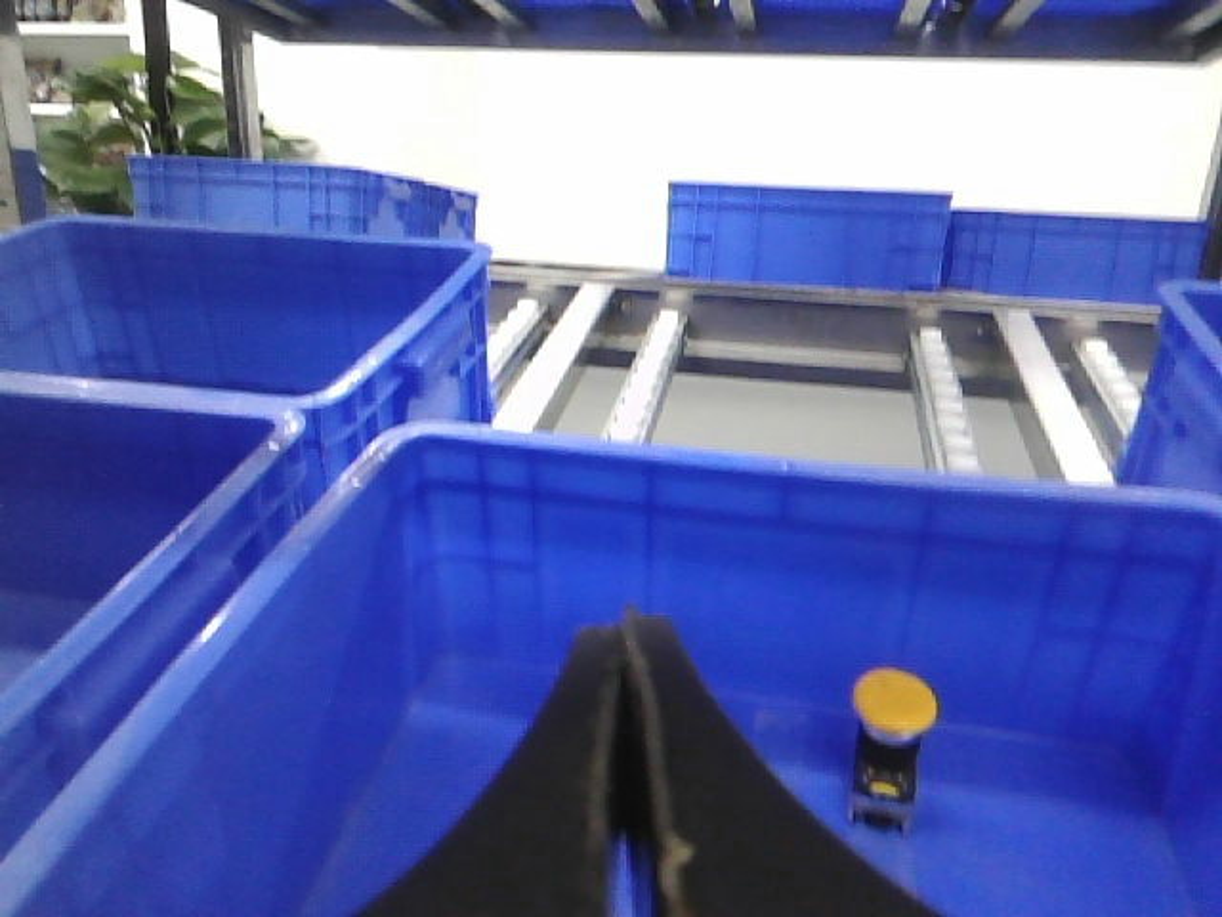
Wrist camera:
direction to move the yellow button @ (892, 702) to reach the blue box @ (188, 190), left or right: left
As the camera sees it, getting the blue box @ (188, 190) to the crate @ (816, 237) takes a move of 1039 millimeters to the right, 119 millimeters down and 185 millimeters back.
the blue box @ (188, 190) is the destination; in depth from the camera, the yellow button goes farther
